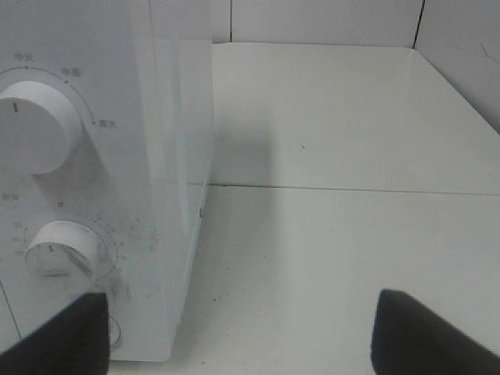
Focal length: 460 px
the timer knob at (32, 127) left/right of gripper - left
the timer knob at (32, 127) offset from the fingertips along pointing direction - 9.3 centimetres
